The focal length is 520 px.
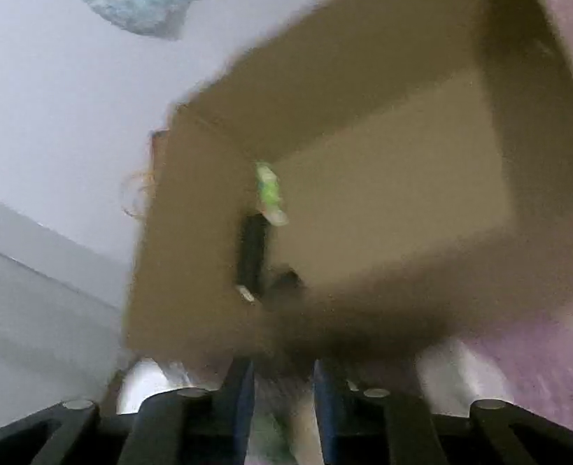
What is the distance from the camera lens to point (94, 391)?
4.095 feet

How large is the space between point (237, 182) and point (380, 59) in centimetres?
16.4

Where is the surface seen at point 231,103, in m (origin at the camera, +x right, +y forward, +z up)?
(-0.046, 0.435, 0.110)

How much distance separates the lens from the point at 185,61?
3.981 ft

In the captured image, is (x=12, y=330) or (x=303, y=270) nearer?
(x=303, y=270)

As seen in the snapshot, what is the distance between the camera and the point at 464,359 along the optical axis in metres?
0.243

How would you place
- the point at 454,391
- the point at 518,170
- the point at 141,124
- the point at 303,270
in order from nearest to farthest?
the point at 454,391, the point at 518,170, the point at 303,270, the point at 141,124

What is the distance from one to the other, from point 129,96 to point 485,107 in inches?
34.56

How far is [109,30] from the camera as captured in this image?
41.74 inches

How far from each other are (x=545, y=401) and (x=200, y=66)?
1.181m

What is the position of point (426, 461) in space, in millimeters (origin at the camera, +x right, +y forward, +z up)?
(21, 70, -34)

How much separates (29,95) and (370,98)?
2.420 ft

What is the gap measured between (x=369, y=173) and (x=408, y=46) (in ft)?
0.346

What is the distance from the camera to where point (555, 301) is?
0.251 meters

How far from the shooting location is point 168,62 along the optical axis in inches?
46.16

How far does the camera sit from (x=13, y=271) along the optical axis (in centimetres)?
111.2

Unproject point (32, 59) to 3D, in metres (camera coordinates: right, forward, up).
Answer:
(-0.496, 0.897, 0.342)

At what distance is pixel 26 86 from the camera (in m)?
0.880

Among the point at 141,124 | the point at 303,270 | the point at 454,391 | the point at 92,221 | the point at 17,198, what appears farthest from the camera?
the point at 141,124

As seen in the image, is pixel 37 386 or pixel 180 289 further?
pixel 37 386

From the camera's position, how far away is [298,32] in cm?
36.5

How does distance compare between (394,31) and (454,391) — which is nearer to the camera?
(454,391)

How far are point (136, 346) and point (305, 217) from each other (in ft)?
0.595
